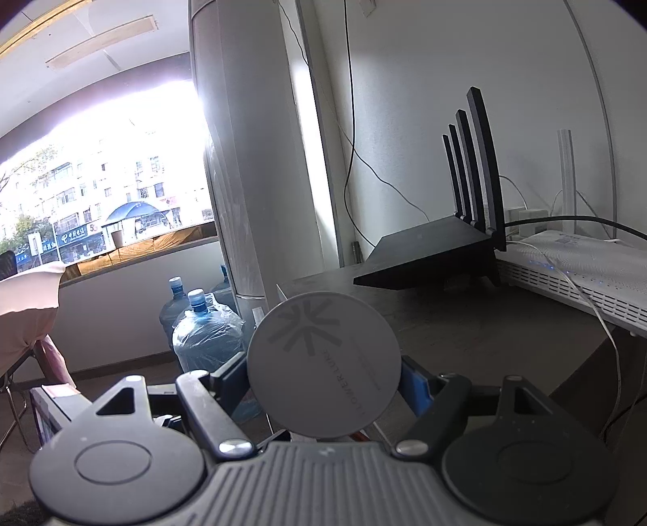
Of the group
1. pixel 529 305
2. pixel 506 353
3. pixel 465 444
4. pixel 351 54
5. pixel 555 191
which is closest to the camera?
pixel 465 444

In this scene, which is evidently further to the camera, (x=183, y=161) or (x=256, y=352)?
(x=183, y=161)

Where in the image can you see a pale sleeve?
[28,308]

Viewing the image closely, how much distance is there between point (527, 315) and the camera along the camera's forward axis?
9.14 inches

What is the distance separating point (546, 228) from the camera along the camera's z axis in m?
0.38

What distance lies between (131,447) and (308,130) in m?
1.37

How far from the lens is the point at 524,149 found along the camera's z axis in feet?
1.37

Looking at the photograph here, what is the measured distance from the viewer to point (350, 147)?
1.13m

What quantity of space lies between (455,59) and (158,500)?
75.9cm

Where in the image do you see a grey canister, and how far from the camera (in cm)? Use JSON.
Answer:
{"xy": [324, 364], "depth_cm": 12.1}

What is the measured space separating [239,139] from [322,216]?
0.57 metres

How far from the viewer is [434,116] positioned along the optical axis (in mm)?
620

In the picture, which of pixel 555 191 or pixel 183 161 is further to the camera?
pixel 183 161

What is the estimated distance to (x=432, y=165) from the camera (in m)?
0.70

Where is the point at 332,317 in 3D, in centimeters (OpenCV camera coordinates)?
(0.2, 1.4, 12.6)

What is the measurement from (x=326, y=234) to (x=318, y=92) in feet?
2.15

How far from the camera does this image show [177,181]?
101.76 inches

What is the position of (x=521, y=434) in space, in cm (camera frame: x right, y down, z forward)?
(4.5, 3.4, 5.2)

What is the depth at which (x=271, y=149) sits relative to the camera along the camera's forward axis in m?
0.89
